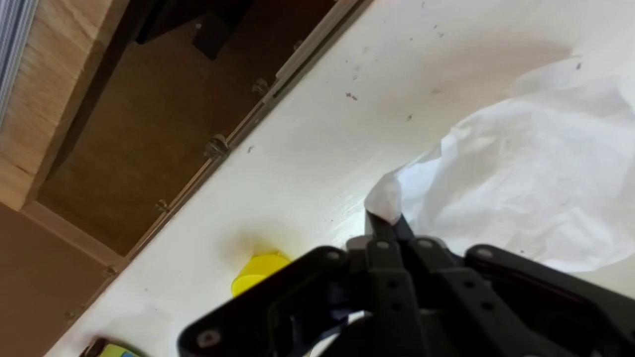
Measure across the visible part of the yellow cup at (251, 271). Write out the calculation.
Actual span ≈ 4.8 cm
Edges: (231, 284), (280, 254)
Apparent span = √((280 − 231)² + (284 − 254)²) = 57 px
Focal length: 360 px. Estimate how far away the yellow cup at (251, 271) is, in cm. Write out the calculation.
Distance = focal length × actual span / apparent span = 360 × 4.8 / 57 = 30.3 cm
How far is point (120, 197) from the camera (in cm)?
167.4
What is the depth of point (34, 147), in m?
0.444
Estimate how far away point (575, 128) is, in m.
0.179
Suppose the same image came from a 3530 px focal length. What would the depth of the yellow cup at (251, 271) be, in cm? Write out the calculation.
Distance = focal length × actual span / apparent span = 3530 × 4.8 / 57 = 297.3 cm
